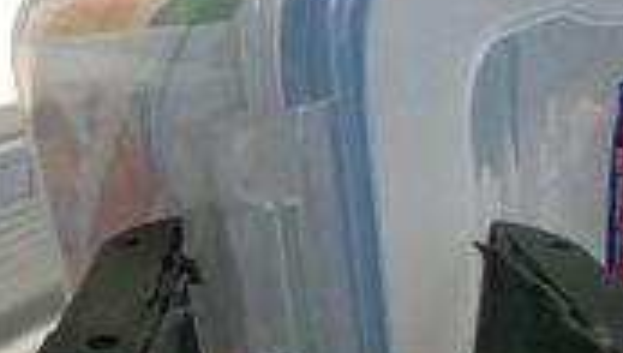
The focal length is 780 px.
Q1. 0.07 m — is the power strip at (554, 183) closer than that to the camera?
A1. This photo doesn't show any power strip.

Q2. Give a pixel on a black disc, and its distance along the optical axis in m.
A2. I can't spot any black disc.

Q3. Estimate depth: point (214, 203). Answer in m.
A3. Around 0.106 m.

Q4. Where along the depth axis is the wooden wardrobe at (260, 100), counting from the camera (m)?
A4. I'd need a view that shows the wooden wardrobe, and this one doesn't.

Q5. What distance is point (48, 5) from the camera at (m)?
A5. Around 0.157 m.

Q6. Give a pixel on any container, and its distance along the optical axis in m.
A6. (505, 59), 0.129 m

